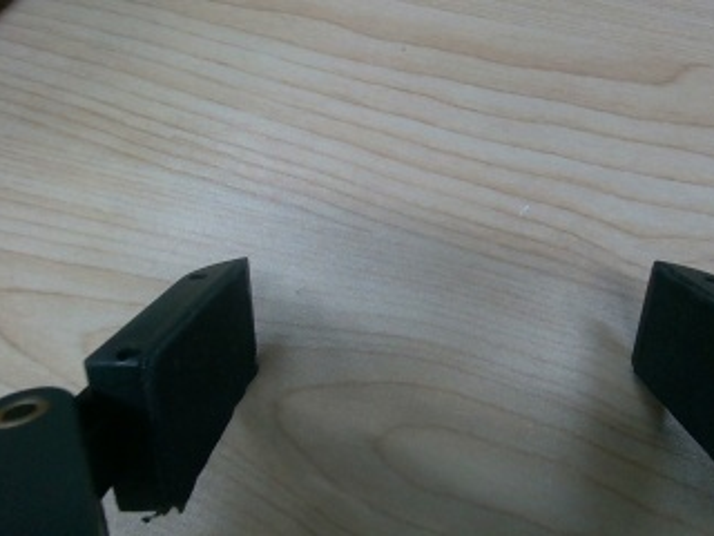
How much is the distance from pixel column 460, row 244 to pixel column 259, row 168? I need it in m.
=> 0.055 metres
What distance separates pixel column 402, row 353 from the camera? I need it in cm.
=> 10.2 centimetres
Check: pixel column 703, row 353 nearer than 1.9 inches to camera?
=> No
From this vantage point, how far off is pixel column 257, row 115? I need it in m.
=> 0.137 metres
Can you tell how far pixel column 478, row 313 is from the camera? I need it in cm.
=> 10.4 centimetres
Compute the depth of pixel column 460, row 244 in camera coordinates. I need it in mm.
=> 112 millimetres
